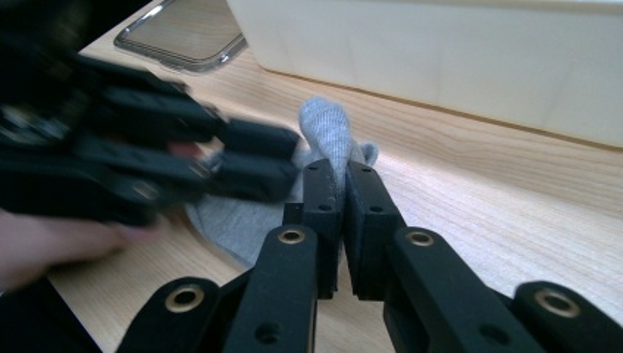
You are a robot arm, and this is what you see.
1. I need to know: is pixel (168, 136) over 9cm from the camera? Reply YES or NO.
YES
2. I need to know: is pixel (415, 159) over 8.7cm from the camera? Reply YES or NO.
YES
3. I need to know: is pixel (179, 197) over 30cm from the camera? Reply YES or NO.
NO
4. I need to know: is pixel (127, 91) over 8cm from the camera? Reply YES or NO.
YES
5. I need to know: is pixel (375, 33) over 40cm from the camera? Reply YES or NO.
NO
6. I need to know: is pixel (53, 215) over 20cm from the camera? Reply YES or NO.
NO
